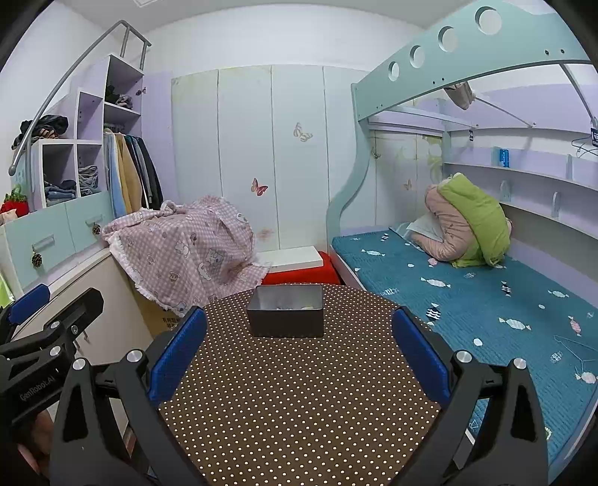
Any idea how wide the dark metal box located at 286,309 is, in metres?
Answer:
0.14 meters
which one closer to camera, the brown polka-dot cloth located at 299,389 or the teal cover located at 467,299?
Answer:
the brown polka-dot cloth
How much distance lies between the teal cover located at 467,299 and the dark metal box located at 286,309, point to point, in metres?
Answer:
0.94 meters
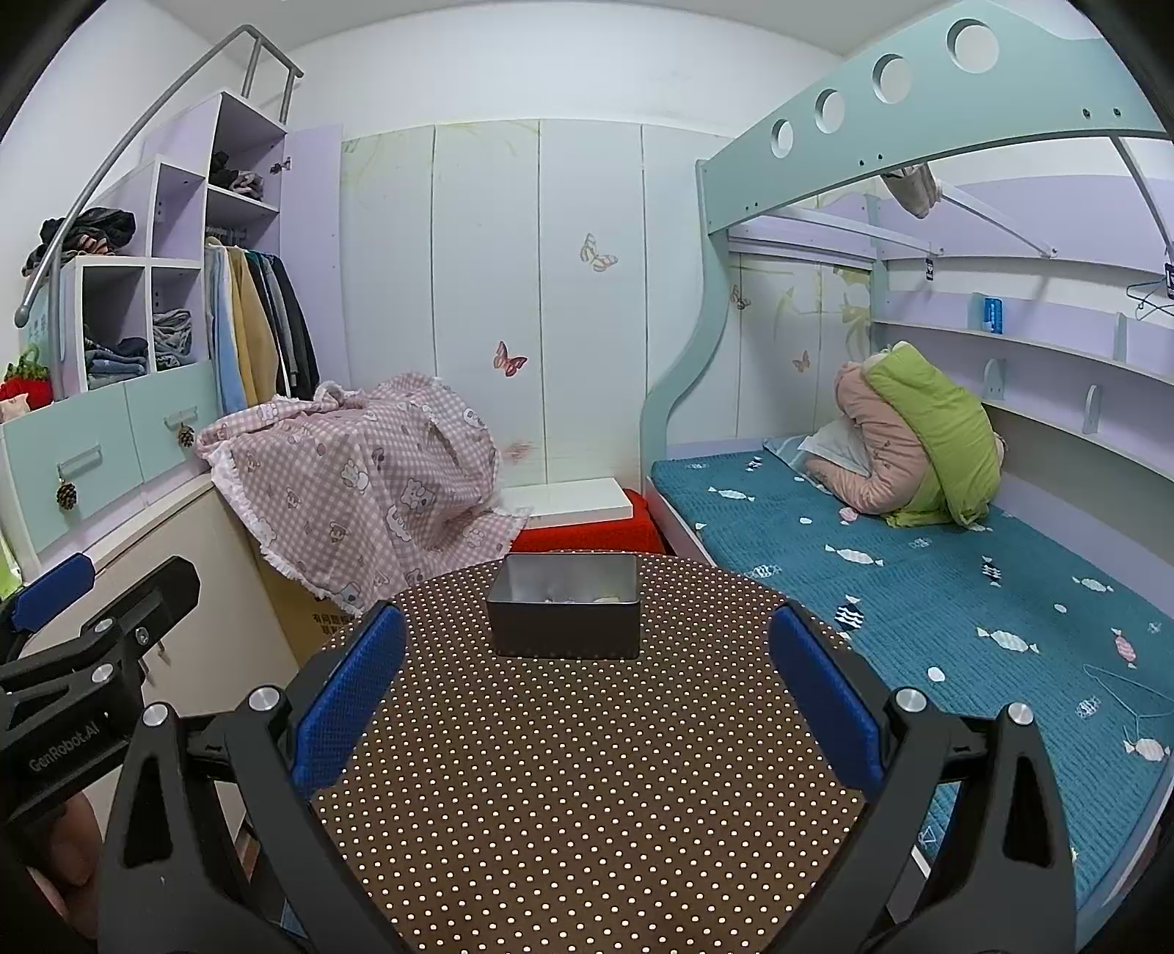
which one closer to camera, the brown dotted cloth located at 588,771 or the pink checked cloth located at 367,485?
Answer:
the brown dotted cloth
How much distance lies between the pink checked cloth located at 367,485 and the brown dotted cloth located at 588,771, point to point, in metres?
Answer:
0.81 meters
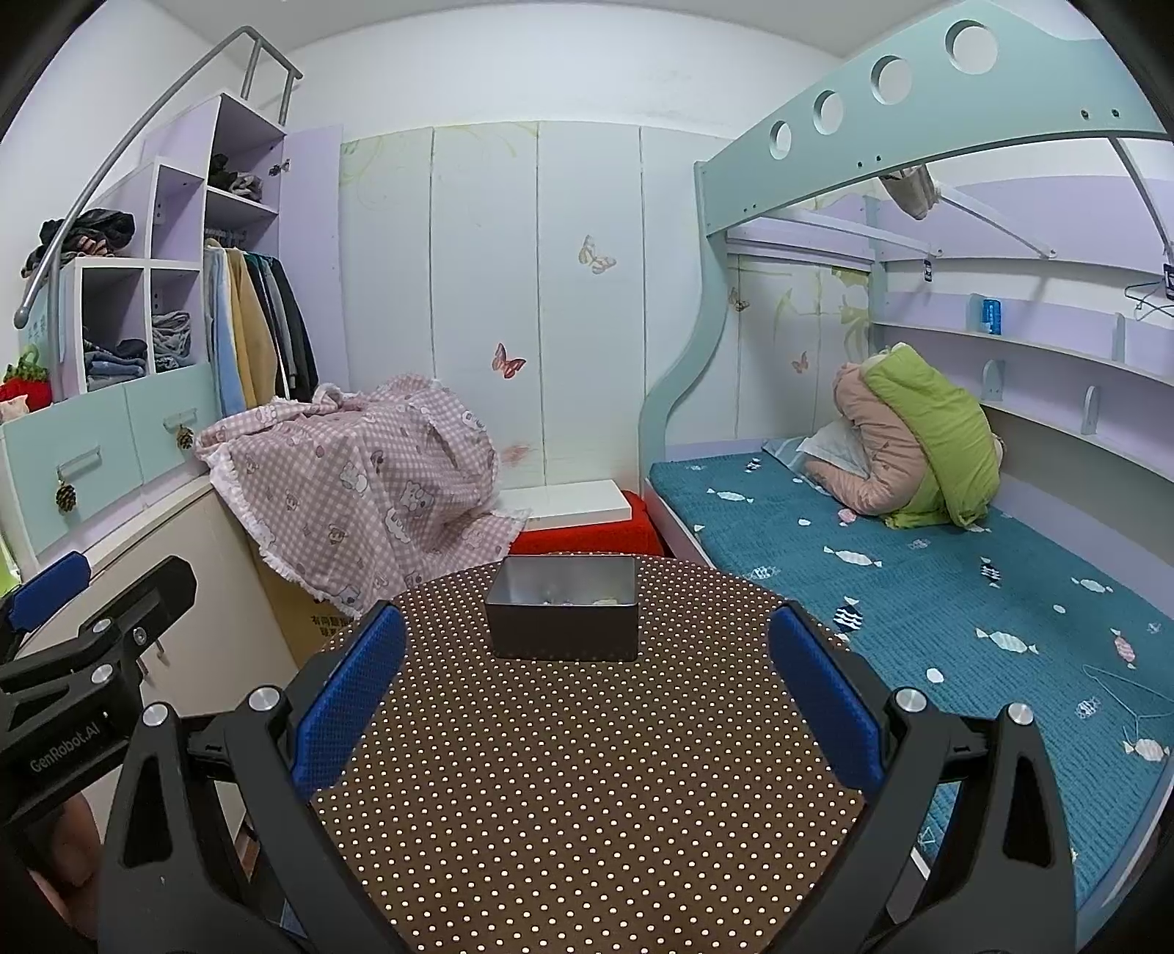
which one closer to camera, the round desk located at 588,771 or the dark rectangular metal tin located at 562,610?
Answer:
the round desk
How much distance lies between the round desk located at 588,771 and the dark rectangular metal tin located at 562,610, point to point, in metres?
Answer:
0.15 meters
